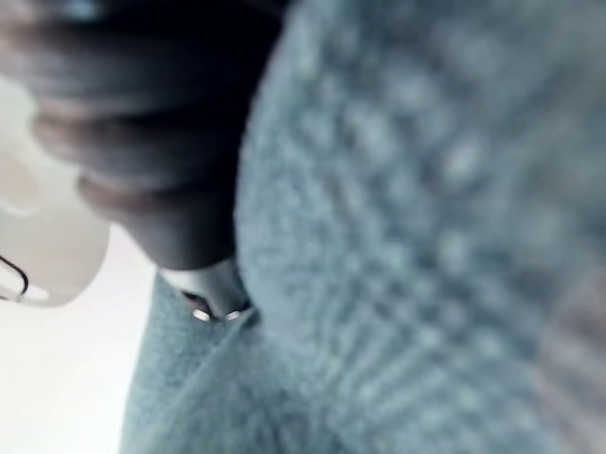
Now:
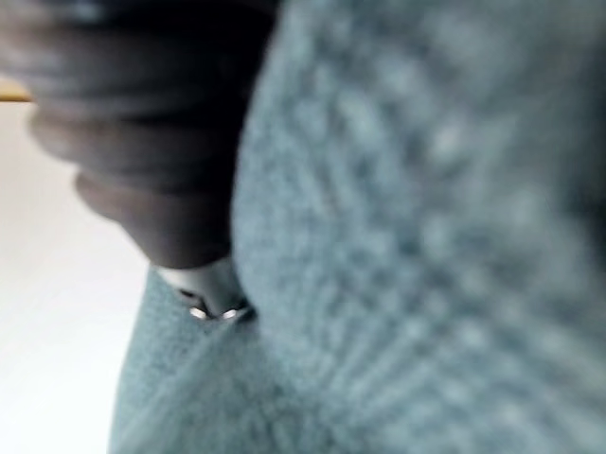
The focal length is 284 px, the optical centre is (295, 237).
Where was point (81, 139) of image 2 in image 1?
moved
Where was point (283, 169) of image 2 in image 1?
moved
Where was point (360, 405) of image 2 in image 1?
moved
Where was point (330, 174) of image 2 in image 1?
moved
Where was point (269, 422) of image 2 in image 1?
moved
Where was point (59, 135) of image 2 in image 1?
on the gripper
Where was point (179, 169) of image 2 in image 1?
on the gripper
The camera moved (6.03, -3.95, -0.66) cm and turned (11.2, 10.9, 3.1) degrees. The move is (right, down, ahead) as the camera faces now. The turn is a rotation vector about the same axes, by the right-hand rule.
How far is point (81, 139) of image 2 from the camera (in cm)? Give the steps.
Match in image 1: it moved, so can't triangulate
Depth ≈ 6.2 cm
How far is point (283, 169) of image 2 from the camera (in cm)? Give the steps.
Match in image 1: it moved, so can't triangulate
Depth ≈ 6.6 cm
